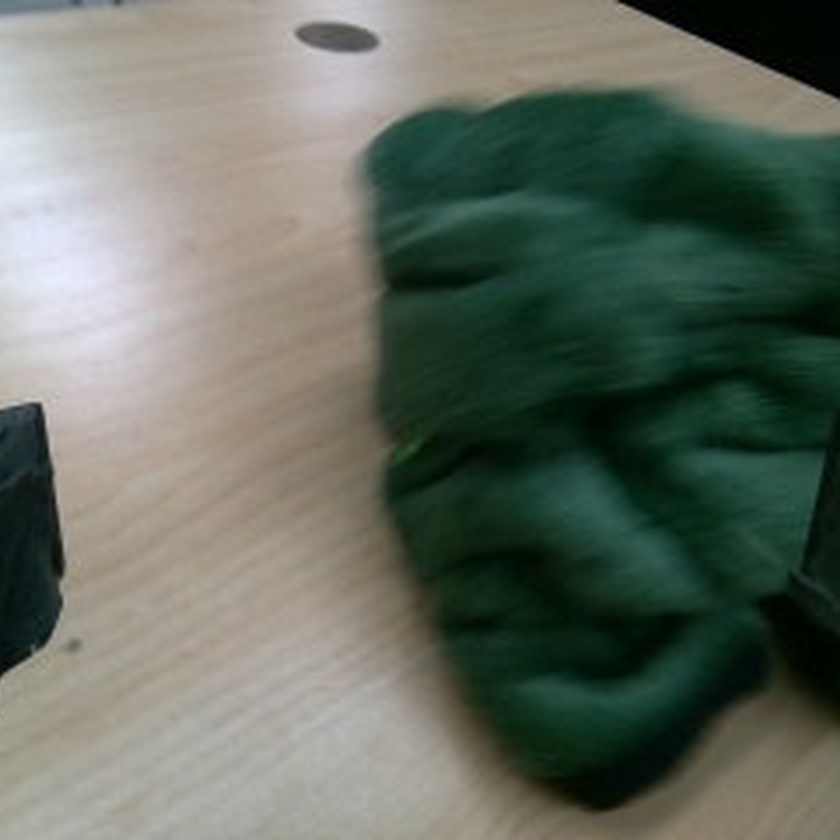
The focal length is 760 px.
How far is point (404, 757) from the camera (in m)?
0.152
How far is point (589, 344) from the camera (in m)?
0.146
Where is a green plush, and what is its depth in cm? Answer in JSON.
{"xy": [628, 351], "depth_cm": 14.4}
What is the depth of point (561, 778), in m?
0.150
